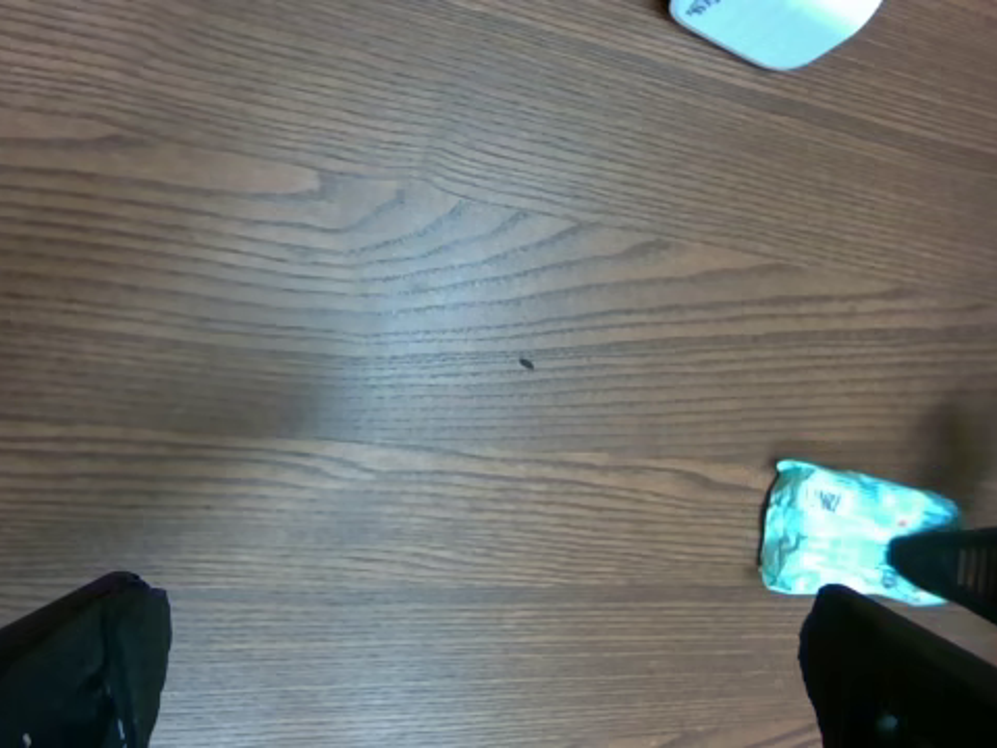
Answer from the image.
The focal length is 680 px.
left or right for the crinkly green-and-blue plastic packet near (x=838, y=512)
Tell me briefly.
Right, as far as I can tell.

What's the remaining forward stroke to the crinkly green-and-blue plastic packet near (x=838, y=512)? Report lengths in m. Round it. Tell me briefly.
Close to 0.25 meters.

